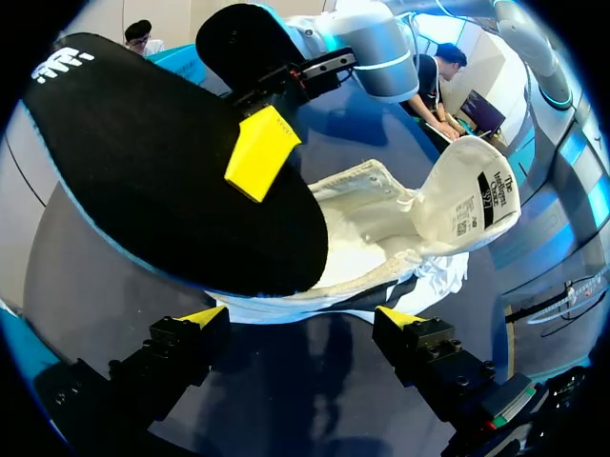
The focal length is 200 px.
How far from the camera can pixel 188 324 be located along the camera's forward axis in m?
0.068

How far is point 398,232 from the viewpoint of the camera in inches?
6.56

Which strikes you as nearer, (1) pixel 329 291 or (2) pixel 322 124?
(1) pixel 329 291

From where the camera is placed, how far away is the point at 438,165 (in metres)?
0.105

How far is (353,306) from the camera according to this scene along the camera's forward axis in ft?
0.433

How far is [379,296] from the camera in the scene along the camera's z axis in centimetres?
13.4

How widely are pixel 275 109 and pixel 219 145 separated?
1.19 inches

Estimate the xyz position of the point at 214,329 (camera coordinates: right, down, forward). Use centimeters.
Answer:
(-4.0, 4.4, 7.8)

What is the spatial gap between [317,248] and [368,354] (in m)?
0.133

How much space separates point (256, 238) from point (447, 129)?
1.343m

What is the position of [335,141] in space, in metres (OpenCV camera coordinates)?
(0.055, -0.160, 0.322)

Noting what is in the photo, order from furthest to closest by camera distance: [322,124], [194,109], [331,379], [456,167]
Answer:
[322,124] → [331,379] → [456,167] → [194,109]

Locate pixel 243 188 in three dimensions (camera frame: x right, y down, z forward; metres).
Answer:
(-0.024, -0.018, 0.078)

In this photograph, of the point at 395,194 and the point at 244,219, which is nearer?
the point at 244,219

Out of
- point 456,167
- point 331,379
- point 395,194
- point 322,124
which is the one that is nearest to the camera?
point 456,167

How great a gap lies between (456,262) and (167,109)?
8.88 inches

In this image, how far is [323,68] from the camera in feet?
0.330

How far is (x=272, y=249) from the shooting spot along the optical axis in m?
0.085

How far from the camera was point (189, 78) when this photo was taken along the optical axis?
0.338m

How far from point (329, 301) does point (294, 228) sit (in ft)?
0.141

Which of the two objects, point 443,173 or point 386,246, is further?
point 386,246

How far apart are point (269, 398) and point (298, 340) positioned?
0.065 m

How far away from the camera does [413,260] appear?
0.097 meters
